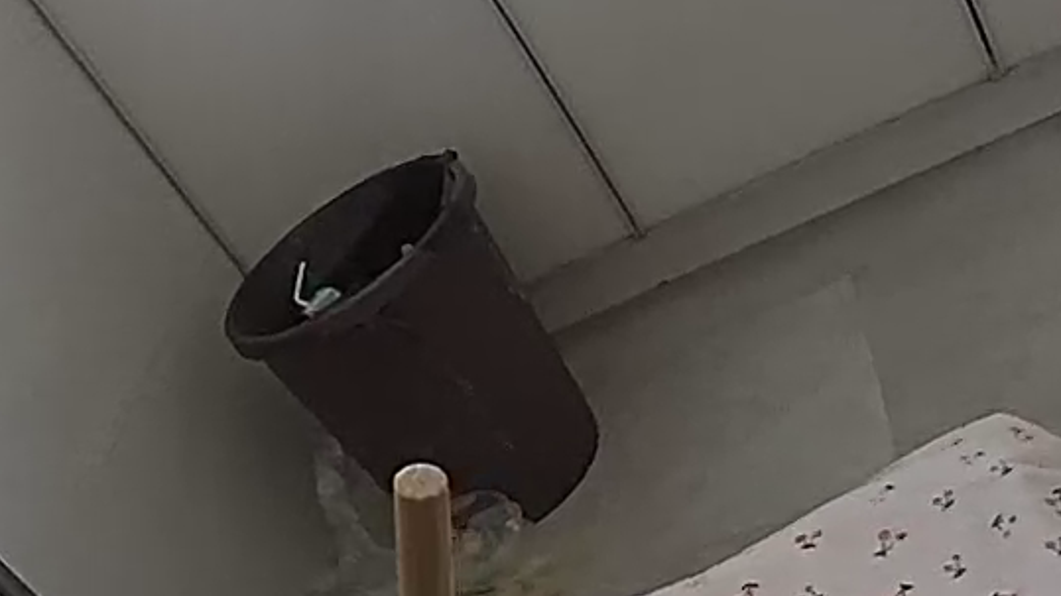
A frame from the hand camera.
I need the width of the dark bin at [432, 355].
211 millimetres
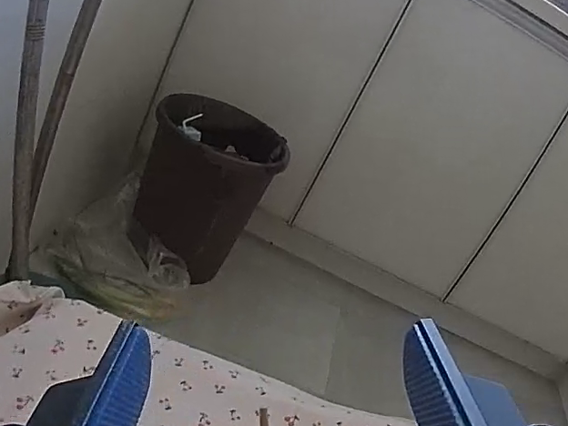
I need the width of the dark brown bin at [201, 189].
217 millimetres
